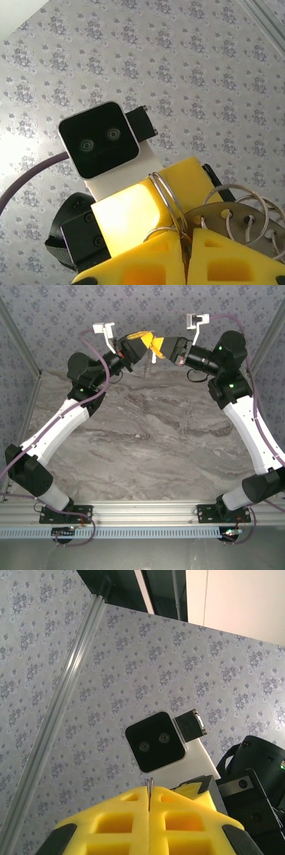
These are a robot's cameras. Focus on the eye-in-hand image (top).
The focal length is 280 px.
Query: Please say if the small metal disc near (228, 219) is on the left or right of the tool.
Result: Going by the photo, right.
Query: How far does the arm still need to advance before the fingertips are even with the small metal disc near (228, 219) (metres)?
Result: 0.010 metres forward.
